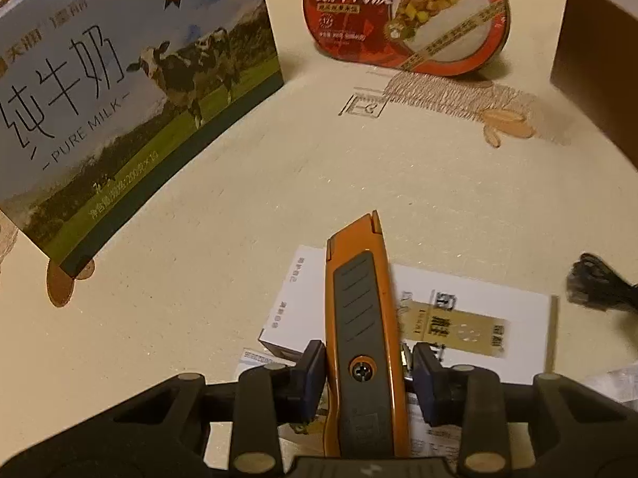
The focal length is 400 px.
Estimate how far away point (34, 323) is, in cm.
23.8
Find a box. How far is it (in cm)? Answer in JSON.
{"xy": [113, 68], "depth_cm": 21.0}
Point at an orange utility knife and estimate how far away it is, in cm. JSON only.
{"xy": [366, 420], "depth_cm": 12.8}
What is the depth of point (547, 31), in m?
0.412
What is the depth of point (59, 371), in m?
0.216
